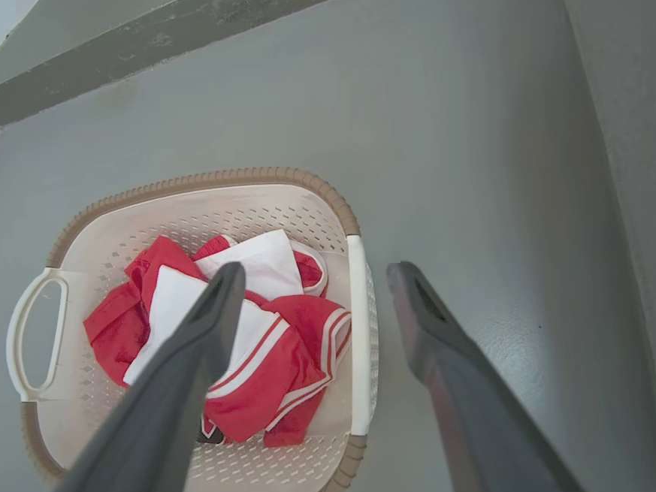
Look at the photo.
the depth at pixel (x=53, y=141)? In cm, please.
58 centimetres
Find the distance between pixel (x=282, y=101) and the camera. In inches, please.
18 inches
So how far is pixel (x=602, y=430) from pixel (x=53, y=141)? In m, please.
0.80 metres
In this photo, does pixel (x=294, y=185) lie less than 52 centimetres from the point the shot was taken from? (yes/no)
yes
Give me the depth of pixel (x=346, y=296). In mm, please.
334 millimetres
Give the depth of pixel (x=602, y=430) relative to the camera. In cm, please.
27 centimetres
